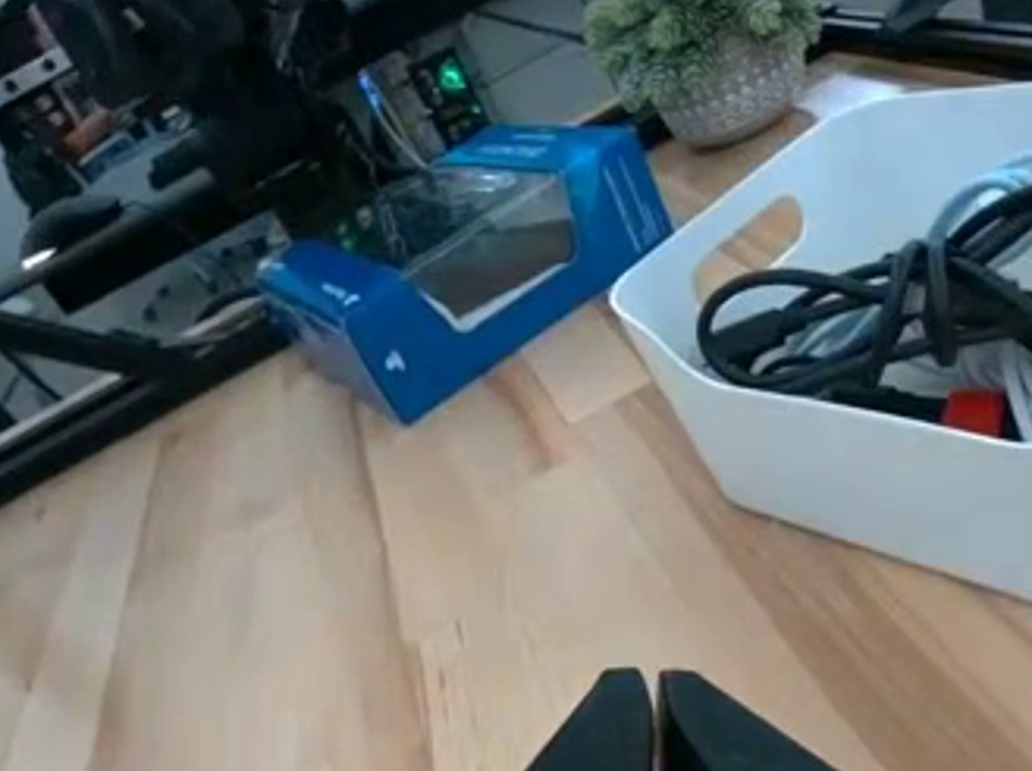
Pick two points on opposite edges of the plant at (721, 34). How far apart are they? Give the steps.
Actual size ≈ 13.4 cm
Endpoints: (588, 34), (817, 34)
Size in pixels = 817 − 588 = 229 px
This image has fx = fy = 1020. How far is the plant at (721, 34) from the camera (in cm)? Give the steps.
Depth = focal length × actual size ÷ size in pixels = 1020 × 13.4 ÷ 229 = 59.7 cm
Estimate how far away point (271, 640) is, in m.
0.408
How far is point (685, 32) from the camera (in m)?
0.561
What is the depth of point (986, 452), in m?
0.230
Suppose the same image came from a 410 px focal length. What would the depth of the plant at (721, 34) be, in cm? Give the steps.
Depth = focal length × actual size ÷ size in pixels = 410 × 13.4 ÷ 229 = 24.0 cm
